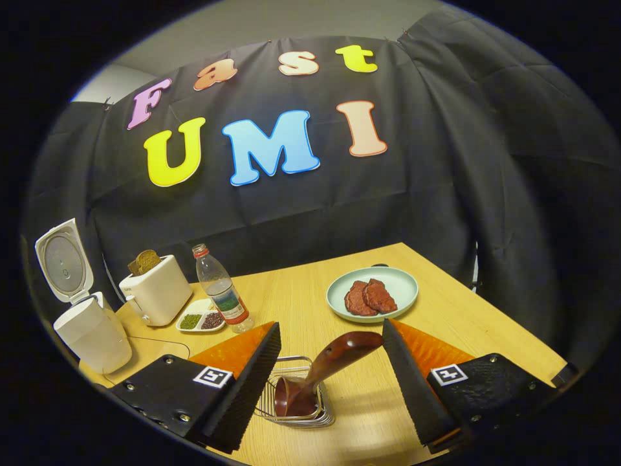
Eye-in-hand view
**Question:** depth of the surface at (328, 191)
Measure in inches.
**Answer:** 29.7 in or so.

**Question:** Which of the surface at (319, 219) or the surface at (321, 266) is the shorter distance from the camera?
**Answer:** The surface at (321, 266), it seems.

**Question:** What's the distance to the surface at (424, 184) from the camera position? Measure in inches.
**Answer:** I'd estimate 27.5 in.

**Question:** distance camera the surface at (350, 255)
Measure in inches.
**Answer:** 26.6 in from the camera.

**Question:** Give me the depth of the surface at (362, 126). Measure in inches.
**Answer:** It's 27.8 in away.

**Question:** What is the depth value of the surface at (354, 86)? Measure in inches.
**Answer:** It's 26.4 in away.

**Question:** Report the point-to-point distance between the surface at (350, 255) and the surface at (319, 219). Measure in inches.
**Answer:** Estimated: 7.9 in.

